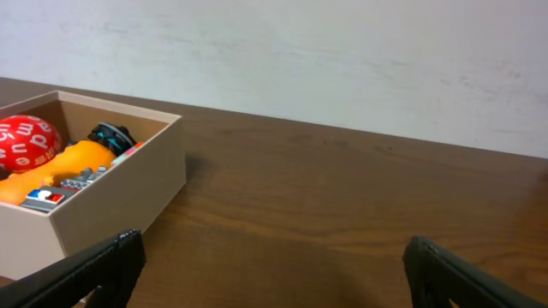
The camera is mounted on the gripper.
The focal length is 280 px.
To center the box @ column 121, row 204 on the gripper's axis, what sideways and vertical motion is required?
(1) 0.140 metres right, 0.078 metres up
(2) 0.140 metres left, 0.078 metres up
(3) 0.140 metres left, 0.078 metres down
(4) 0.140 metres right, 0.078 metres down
(3)
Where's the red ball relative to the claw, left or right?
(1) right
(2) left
(2)
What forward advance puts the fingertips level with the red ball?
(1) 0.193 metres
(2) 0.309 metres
(1)
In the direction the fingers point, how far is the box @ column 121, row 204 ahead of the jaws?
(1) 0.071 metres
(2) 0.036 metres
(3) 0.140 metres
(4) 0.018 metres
(3)
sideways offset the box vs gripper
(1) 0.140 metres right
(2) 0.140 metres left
(2)
